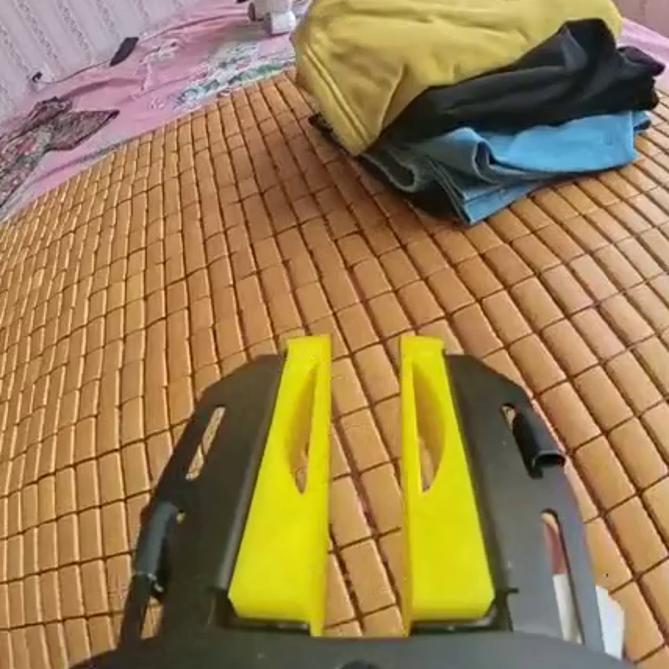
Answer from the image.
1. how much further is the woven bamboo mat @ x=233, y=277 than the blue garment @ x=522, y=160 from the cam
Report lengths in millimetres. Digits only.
75
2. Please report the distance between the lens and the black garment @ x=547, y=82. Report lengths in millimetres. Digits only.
259
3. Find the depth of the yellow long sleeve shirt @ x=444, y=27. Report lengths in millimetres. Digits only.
288
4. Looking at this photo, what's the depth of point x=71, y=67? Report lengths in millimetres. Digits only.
1219
